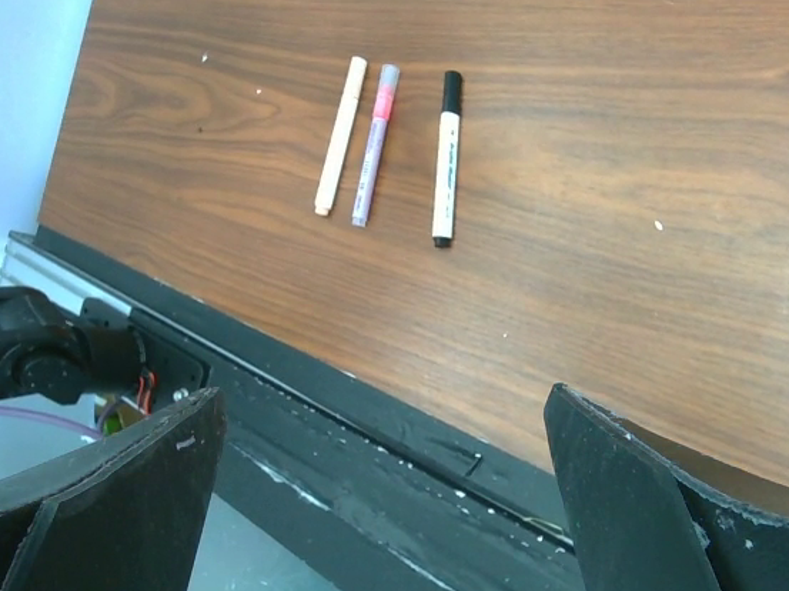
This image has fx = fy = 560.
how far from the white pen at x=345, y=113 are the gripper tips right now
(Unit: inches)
13.4 inches.
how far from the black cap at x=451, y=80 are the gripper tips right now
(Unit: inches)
12.2 inches.
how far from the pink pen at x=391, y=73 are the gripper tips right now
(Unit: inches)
13.2 inches.
